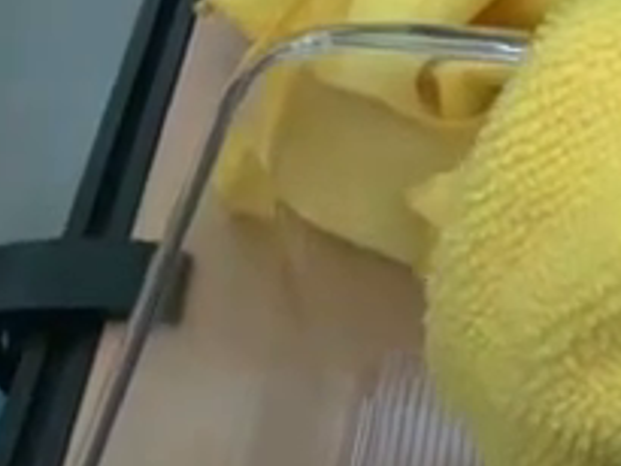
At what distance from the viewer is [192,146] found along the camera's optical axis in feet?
1.101

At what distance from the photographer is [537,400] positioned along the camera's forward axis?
0.109 m

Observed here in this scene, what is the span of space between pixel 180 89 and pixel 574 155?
253 millimetres

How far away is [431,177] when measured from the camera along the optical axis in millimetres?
259

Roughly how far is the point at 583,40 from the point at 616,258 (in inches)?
1.12

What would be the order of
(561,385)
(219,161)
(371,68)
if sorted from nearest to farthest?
(561,385) → (371,68) → (219,161)

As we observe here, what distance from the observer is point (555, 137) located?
0.374 ft

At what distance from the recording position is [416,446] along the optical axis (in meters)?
0.255

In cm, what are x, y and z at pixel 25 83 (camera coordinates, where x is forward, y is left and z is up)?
(149.4, 36.7, 19.7)

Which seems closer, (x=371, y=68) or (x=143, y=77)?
(x=371, y=68)

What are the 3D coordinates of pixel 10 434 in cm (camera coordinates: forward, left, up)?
(27.6, 7.5, -5.3)

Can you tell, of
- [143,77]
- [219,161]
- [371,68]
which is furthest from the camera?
[143,77]

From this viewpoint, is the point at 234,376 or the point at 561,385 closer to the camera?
the point at 561,385

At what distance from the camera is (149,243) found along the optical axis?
1.008ft

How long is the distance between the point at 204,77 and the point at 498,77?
0.137 metres

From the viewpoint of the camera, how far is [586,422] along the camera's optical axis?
0.103 meters

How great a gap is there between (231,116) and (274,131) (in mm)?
49

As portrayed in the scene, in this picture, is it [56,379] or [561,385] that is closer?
[561,385]

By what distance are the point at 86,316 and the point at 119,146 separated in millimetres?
69

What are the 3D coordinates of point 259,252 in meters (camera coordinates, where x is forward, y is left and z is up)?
(0.305, 0.014, -0.006)

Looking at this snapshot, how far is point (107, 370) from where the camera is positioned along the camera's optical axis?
28.5cm

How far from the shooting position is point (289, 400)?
270mm

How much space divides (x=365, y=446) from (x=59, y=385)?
0.084 meters
